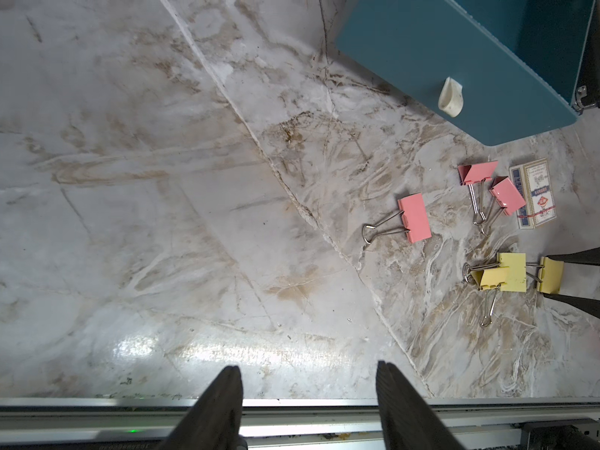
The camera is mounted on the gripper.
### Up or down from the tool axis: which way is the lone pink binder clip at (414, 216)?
Go down.

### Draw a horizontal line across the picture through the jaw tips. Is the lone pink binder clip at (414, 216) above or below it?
In the picture, the lone pink binder clip at (414, 216) is above the jaw tips.

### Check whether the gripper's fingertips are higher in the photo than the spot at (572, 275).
No.

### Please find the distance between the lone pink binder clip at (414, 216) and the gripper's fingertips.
238 millimetres, roughly.

